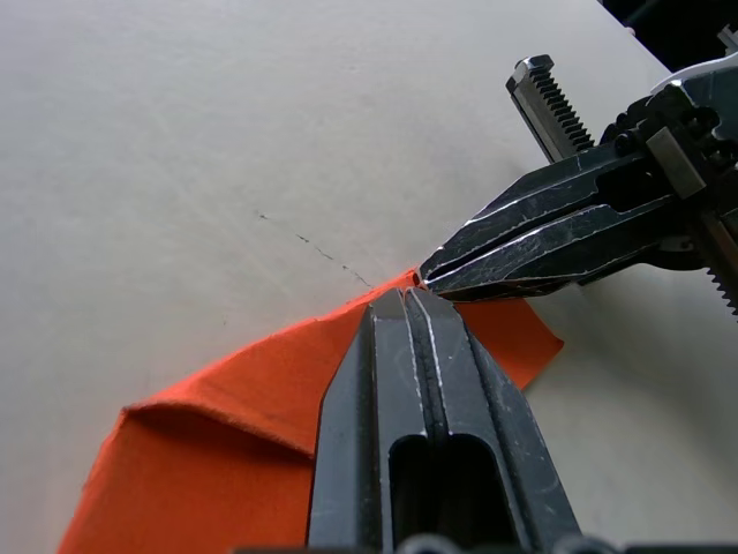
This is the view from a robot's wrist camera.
Question: Estimate the distance between the camera and the spot at (353, 115). I need it in inches. Leave out the unit.
Answer: 5.9

Question: Estimate the distance between the camera and the spot at (398, 54). I need it in inches. Leave out the unit.
Answer: 7.3

Question: Estimate the distance between the camera and the spot at (386, 158). I need it in inches. Leave out the unit.
Answer: 5.7

